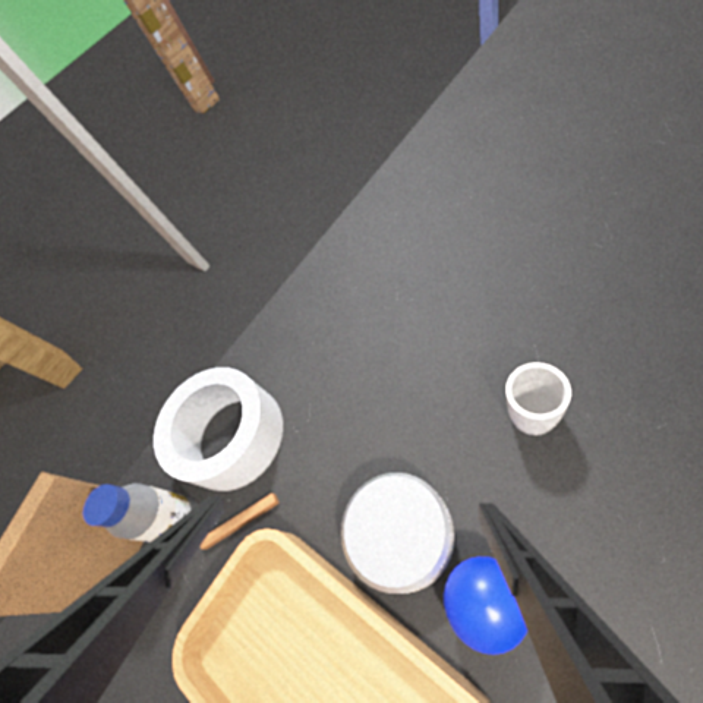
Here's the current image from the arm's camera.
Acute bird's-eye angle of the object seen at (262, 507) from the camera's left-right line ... 28°
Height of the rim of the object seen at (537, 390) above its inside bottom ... 4.7cm
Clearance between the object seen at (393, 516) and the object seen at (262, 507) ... 7.5cm
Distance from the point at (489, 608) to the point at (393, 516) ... 9.0cm
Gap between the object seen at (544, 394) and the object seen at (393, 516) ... 8.6cm
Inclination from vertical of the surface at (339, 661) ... 90°
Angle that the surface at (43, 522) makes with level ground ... 90°
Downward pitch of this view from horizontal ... 57°
